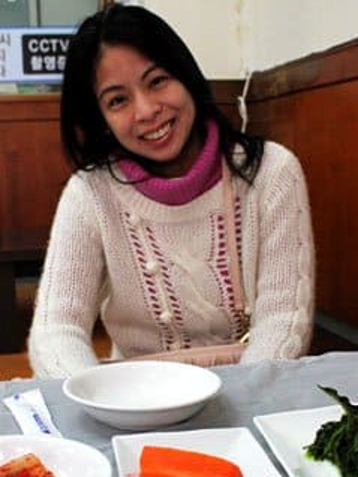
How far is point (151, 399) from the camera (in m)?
0.967
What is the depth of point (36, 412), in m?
0.914
